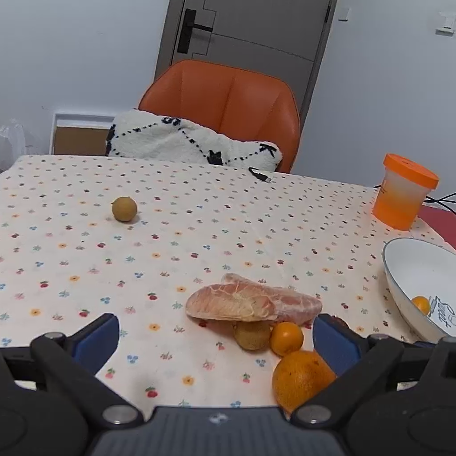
Pushing the brown fruit @ (251, 336) to the white bowl @ (419, 268) moves it, in depth from the camera, farther
The way the orange-lidded jar @ (407, 183) must go, vertically in the frame, to land at the white bowl @ (419, 268) is down.
To get to the spot where the orange-lidded jar @ (407, 183) is, the brown fruit @ (251, 336) should go, by the camera's axes, 0.275 m to the right, 0.154 m up and 0.235 m forward.
toward the brown fruit @ (251, 336), the camera-relative depth direction for the small yellow fruit @ (123, 206): closer
To reach the small yellow fruit @ (123, 206), the brown fruit @ (251, 336) would have to move horizontally in the image, toward the left.
In this photo, the way the small yellow fruit @ (123, 206) must go, left or right, to reach the white bowl @ (419, 268) is right.
